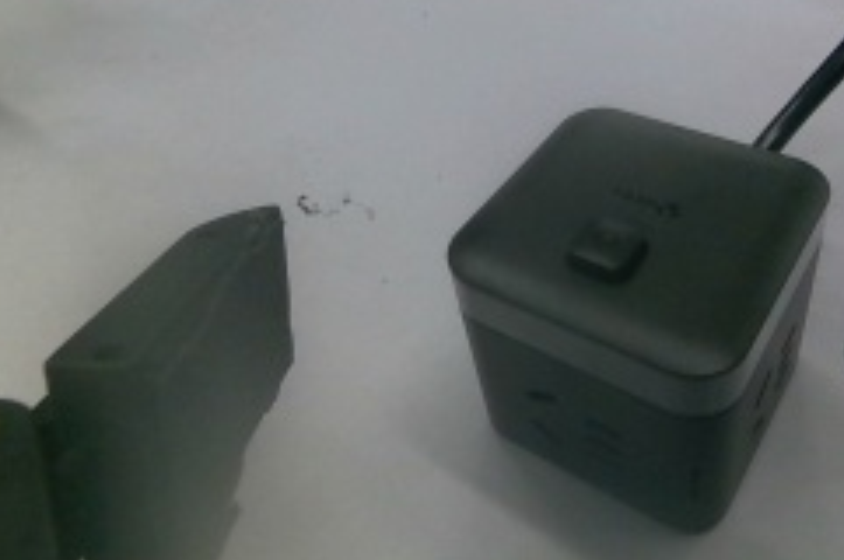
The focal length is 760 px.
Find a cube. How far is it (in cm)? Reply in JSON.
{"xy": [639, 288], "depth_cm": 13.3}
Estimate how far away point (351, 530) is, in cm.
16.6
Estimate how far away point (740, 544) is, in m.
0.154
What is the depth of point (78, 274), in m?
0.242
